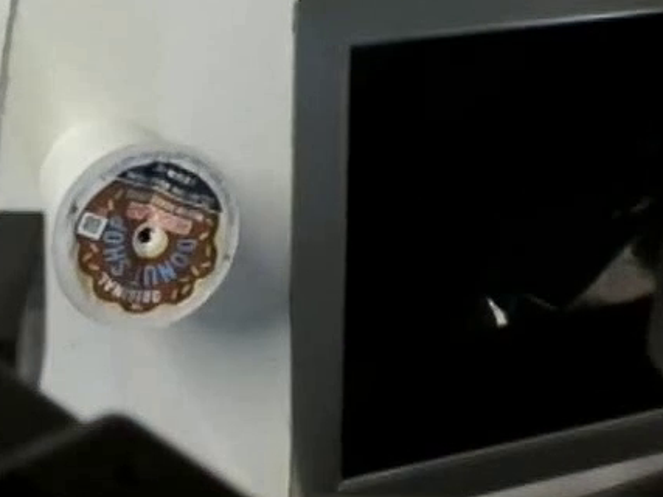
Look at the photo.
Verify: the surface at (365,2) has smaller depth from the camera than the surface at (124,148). no
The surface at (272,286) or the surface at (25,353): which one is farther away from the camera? Comparing the surface at (272,286) with the surface at (25,353), the object at greater depth is the surface at (272,286).
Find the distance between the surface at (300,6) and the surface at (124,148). The surface at (300,6) and the surface at (124,148) are 3.2 inches apart.
